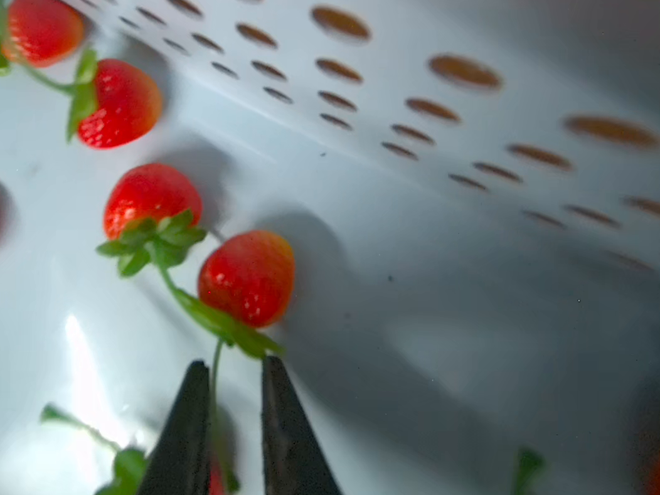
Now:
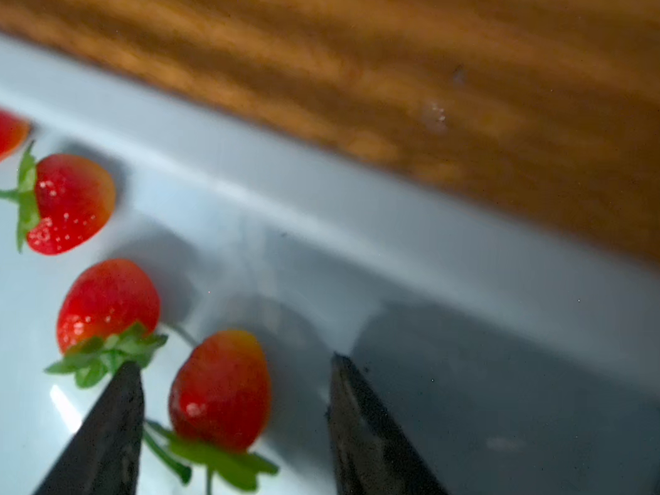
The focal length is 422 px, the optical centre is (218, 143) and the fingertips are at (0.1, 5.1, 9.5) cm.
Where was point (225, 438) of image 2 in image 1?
[244, 312]
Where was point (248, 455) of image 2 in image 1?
[260, 334]
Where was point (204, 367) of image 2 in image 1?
[241, 257]
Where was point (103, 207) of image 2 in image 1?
[150, 112]
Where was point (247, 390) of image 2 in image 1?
[272, 279]
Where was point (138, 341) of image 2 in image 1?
[183, 231]
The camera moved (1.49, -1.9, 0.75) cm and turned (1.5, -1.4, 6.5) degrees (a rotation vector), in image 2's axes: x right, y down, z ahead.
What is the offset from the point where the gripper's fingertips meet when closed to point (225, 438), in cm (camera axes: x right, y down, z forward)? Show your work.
Same point in image 1: (244, 312)
Lens distortion: small
With the camera's turn undone = (244, 312) rotated by (-1.5, 1.4, -6.5) degrees = (275, 321)
Disparity in y = 321 - 438 = -117 px
Pixels from centre = 321 - 143 = 178 px
Depth = (focal length * move down - pixels from centre * move ahead) / disparity = (422 * (-1.9) - 178 * 0.75) / (-117) = (-801.8 - 133.5) / (-117) = -935.3 / (-117) = 8.0 cm
Right of the camera ~ 0.1 cm
Down from the camera ~ 5.2 cm
From the fingertips = (right, down, depth) - fingertips = (0.1, 5.2, 8.0) - (0.1, 5.1, 9.5) = (0.0, 0.1, -1.5) cm
Between the fingers? yes
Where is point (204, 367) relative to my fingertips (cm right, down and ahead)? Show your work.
Same point in image 1: (241, 257)
Lens distortion: small
With the camera's turn undone = (241, 257) rotated by (-1.5, 1.4, -6.5) degrees = (265, 265)
Disparity in y = 265 - 367 = -102 px
Pixels from centre = 265 - 143 = 122 px
Depth = (focal length * move down - pixels from centre * move ahead) / disparity = (422 * (-1.9) - 122 * 0.75) / (-102) = (-801.8 - 91.5) / (-102) = -893.3 / (-102) = 8.8 cm
Right of the camera ~ -0.3 cm
Down from the camera ~ 4.3 cm
From the fingertips = (right, down, depth) - fingertips = (-0.3, 4.3, 8.8) - (0.1, 5.1, 9.5) = (-0.4, -0.8, -0.7) cm
Between the fingers? yes
